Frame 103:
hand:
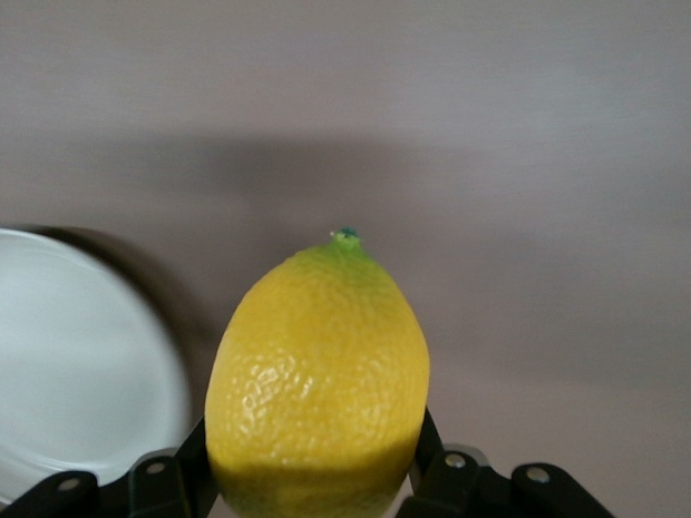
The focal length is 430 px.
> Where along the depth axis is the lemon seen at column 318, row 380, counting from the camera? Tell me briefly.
Looks like 4.2 inches.
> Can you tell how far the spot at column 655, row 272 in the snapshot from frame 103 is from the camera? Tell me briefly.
Around 9.2 inches.
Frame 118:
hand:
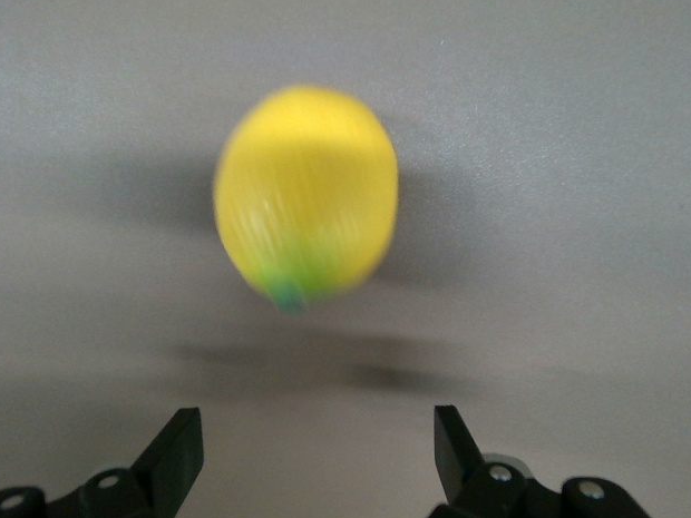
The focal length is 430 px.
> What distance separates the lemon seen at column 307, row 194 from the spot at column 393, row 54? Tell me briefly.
About 3.2 inches.
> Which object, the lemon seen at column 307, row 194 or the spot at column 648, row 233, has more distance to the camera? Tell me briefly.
The spot at column 648, row 233.
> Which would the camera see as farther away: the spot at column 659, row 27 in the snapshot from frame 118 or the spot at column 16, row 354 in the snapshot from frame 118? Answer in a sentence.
The farther one is the spot at column 16, row 354 in the snapshot from frame 118.
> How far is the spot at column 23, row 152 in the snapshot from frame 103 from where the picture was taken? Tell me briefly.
Around 10.1 inches.
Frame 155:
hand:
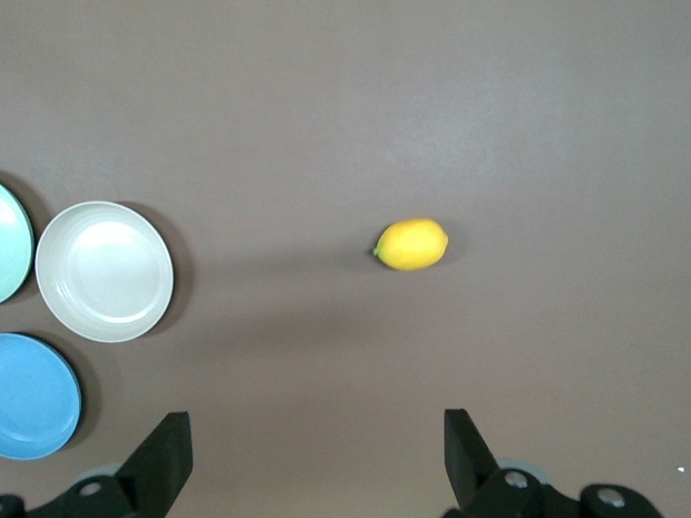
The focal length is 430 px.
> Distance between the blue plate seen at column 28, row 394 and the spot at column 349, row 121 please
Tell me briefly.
About 24.5 inches.
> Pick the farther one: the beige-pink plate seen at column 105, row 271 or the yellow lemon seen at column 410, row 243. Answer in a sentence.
I'd go with the beige-pink plate.
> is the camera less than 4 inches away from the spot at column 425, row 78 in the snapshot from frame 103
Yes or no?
no
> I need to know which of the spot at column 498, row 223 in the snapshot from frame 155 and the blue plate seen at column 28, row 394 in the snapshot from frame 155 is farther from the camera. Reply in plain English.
The blue plate seen at column 28, row 394 in the snapshot from frame 155.
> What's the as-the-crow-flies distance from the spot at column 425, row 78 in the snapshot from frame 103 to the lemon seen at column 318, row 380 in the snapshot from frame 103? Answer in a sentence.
I get 6.9 inches.
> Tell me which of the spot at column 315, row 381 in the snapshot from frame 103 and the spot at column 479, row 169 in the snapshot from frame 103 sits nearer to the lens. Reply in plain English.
the spot at column 315, row 381 in the snapshot from frame 103
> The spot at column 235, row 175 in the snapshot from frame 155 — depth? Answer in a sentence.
Its depth is about 22.8 inches.
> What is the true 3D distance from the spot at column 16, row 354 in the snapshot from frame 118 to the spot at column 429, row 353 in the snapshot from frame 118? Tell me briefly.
roughly 8.2 inches
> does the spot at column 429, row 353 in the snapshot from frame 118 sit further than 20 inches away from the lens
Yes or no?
no
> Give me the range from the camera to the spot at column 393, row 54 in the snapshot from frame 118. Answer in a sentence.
Its depth is about 7.0 inches.
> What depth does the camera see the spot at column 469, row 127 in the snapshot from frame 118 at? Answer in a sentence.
It's roughly 7.1 inches from the lens.
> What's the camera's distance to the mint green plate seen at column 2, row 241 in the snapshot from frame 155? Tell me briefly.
Estimated at 24.2 inches.
